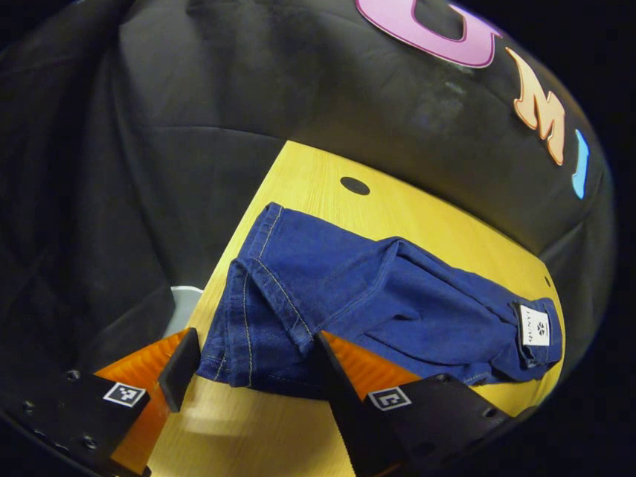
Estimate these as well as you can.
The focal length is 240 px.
Is point x=306, y=175 less than 30 cm from the camera? Yes or no?

no

Is point x=417, y=124 less than 70 cm from the camera? Yes or no?

yes

Is point x=91, y=215 less than 19 cm from the camera? Yes or no?

no

Is point x=221, y=167 less than 29 cm from the camera? Yes or no?

no

Is point x=239, y=207 less than 29 cm from the camera? Yes or no?

no

Is point x=290, y=274 less than 10 cm from the camera? Yes or no?

no

How far off is point x=306, y=175 from point x=243, y=111 in centimetres?

20.3 cm

Point x=417, y=124 is how far from point x=290, y=274 in centimetres?

41.5 cm

